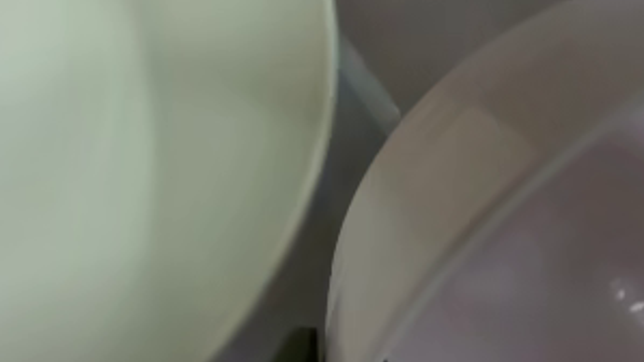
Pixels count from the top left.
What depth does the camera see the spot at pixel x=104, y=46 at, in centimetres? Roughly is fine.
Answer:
Somewhere near 20 centimetres.
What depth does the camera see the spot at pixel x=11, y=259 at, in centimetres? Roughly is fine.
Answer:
Somewhere near 19 centimetres.
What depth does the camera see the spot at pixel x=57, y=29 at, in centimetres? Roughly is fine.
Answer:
Somewhere near 20 centimetres.
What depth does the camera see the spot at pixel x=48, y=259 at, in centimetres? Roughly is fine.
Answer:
Somewhere near 19 centimetres.
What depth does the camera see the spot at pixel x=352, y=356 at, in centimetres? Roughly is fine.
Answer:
Somewhere near 8 centimetres.
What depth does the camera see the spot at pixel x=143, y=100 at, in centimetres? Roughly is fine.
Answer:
Somewhere near 20 centimetres.
